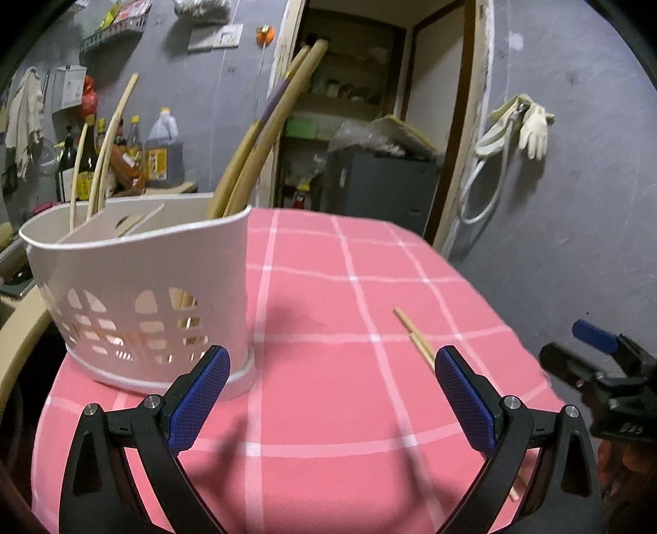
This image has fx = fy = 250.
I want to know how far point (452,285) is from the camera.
It's about 33.8 centimetres away.
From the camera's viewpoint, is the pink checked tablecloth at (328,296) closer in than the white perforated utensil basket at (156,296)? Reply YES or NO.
NO
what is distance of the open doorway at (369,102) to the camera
About 170.8 centimetres.
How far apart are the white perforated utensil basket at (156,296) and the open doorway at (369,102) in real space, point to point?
I'd say 220.4 centimetres.
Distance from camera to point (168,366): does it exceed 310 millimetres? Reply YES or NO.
NO
